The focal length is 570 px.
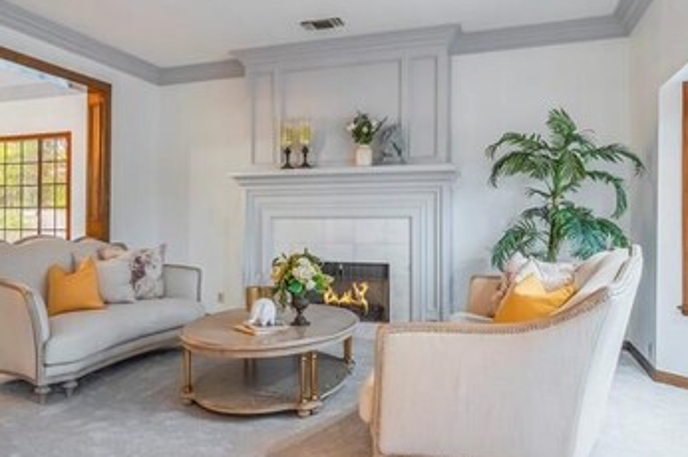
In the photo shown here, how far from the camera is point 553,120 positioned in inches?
163

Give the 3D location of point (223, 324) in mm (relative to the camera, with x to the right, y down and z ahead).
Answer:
(-709, 557, 3253)

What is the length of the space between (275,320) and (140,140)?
3218mm

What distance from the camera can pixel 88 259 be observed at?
12.9ft

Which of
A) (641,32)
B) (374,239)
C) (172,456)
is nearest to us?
(172,456)

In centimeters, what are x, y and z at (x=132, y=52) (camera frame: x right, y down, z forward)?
(-203, -168, 524)

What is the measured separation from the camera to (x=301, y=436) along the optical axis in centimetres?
273

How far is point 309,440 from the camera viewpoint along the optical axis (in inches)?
105

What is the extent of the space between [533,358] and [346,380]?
1.74 m

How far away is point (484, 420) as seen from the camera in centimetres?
217

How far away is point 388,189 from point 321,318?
178cm

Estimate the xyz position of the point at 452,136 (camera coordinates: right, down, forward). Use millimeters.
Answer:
(916, -804, 4970)

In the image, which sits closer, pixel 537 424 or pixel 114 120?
pixel 537 424

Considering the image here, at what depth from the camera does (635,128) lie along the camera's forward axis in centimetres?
447

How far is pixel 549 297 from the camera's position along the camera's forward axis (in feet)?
8.19

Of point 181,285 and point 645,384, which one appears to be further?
point 181,285

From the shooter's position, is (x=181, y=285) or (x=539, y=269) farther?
(x=181, y=285)

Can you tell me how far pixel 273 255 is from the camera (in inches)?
208

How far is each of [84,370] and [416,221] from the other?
9.22 feet

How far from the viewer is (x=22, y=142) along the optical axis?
22.5ft

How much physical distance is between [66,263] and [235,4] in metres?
2.26

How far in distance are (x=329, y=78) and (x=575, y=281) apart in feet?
10.0

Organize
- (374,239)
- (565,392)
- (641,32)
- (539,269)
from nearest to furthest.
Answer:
(565,392) → (539,269) → (641,32) → (374,239)
